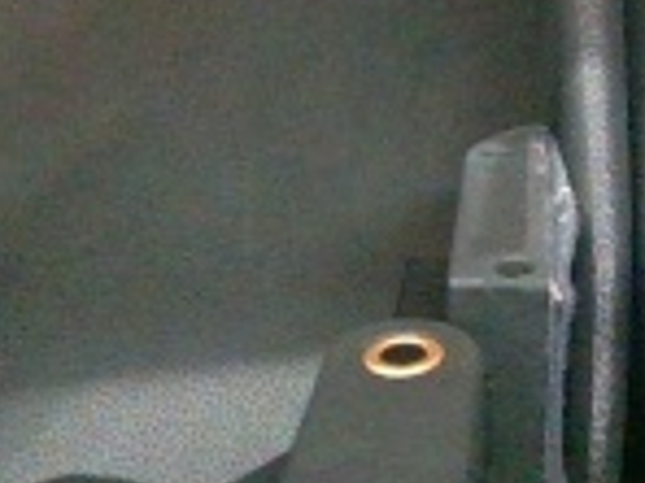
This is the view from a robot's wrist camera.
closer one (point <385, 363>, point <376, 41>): Point <385, 363>.
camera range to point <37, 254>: 14.7 cm.
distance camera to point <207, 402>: 12.5 cm.
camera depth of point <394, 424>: 6.5 cm.
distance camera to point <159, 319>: 13.6 cm.
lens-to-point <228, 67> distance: 16.6 cm.
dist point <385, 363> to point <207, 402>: 5.7 cm.
